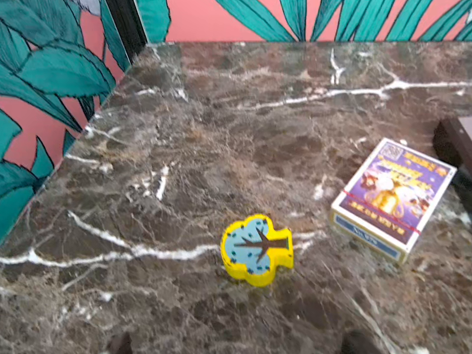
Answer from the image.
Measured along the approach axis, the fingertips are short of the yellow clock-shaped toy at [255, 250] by 12.9 cm.
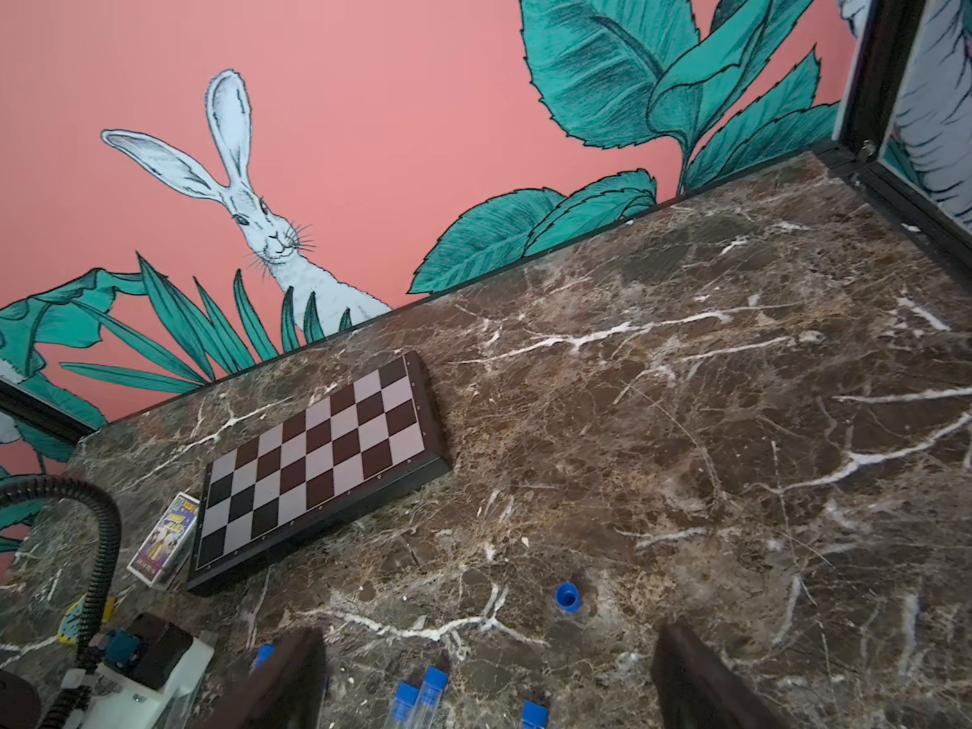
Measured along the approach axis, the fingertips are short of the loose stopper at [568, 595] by 14.9 cm.
